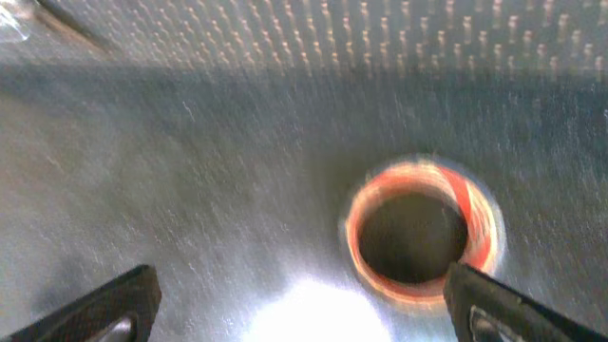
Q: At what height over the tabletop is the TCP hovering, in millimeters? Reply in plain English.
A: The fingertips are 142 millimeters off the tabletop.
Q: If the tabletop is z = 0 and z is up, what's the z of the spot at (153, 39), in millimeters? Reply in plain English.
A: Relative to the tabletop, the height of the spot at (153, 39) is 54 millimeters.
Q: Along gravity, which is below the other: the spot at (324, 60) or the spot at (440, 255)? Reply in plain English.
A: The one that's lower is the spot at (440, 255).
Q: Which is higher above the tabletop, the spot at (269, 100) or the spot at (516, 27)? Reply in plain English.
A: The one that's higher is the spot at (516, 27).
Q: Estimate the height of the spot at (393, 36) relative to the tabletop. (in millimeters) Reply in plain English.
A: Measured up from the tabletop, the spot at (393, 36) is at 44 millimeters.
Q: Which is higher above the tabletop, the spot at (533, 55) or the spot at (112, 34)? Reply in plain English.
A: Of the spot at (533, 55) and the spot at (112, 34), the spot at (112, 34) is higher.
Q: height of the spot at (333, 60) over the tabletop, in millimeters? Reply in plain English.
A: The spot at (333, 60) is 20 millimeters above the tabletop.
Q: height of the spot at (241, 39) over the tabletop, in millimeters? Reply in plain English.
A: The spot at (241, 39) is 49 millimeters above the tabletop.
